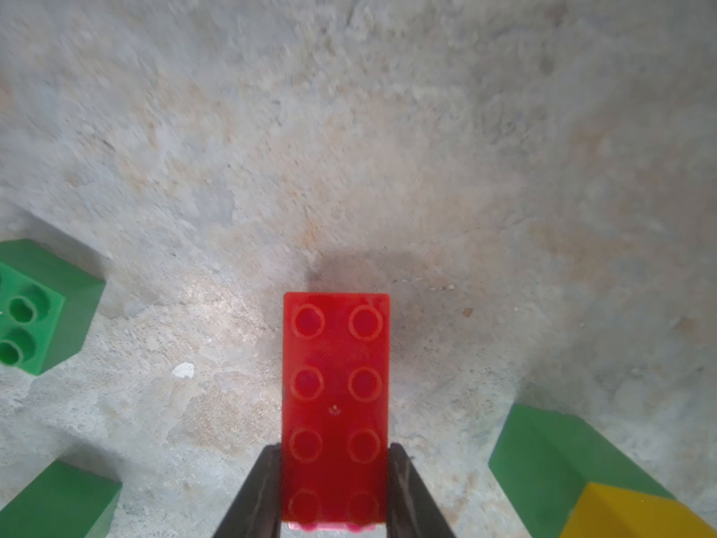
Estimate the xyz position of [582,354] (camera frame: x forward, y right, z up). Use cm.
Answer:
(13.4, 9.2, -3.4)

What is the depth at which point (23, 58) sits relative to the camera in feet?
0.311

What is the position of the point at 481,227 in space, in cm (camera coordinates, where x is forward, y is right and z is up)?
(11.9, 4.6, 1.4)

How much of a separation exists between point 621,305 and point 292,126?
14.3 centimetres

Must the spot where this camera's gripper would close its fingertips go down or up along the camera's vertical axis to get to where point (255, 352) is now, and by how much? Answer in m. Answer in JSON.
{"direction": "up", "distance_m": 0.022}

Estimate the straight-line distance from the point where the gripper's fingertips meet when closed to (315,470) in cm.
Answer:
1.3

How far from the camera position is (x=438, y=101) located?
0.110 meters

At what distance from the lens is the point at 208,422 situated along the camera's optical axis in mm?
125

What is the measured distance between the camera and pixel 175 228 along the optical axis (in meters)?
0.109

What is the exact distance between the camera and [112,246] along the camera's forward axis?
10.8cm

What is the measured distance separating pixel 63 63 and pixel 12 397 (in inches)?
5.08

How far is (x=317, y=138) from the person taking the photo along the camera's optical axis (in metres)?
0.108

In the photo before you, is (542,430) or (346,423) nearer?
(346,423)

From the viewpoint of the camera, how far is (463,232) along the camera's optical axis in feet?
0.391

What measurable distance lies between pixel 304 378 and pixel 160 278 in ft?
0.239

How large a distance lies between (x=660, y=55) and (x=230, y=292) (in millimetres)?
168

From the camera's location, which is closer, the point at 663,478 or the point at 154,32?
the point at 154,32

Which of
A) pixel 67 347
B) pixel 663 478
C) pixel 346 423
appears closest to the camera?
pixel 346 423

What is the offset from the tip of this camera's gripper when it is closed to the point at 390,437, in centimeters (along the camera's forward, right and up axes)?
(4.1, 2.2, -1.5)

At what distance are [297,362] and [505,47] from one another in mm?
117

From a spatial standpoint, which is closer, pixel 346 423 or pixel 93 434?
pixel 346 423

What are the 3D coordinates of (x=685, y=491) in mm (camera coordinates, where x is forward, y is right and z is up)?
(152, 153, -97)

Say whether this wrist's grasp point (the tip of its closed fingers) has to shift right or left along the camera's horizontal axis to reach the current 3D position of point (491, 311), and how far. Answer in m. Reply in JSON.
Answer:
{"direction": "right", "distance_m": 0.061}

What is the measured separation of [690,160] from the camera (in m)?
0.122

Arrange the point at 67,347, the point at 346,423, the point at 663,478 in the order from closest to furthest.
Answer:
the point at 346,423
the point at 67,347
the point at 663,478

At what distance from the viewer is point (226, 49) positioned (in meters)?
0.100

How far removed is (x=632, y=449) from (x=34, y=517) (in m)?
0.256
